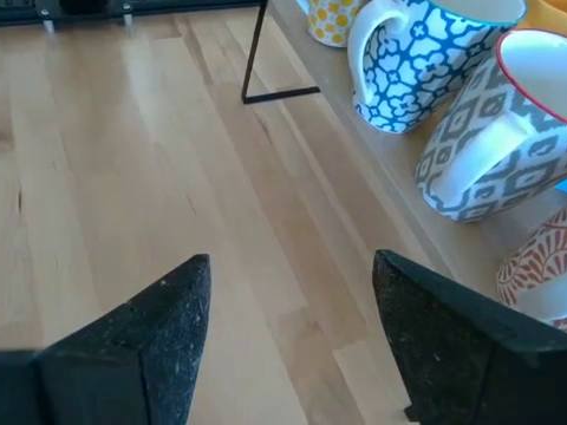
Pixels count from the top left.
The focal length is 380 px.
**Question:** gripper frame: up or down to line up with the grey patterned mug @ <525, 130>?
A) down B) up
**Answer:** B

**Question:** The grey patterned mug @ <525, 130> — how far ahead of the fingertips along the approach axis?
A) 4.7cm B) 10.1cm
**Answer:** B

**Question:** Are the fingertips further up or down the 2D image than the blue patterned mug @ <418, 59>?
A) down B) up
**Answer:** A

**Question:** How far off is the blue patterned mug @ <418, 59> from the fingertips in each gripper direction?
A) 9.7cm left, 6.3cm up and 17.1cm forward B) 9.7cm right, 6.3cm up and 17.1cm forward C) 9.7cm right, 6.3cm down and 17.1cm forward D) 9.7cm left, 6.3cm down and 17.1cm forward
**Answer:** B

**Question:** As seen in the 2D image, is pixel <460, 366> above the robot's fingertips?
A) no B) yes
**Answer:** A

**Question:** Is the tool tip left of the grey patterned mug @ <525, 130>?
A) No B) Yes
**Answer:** B

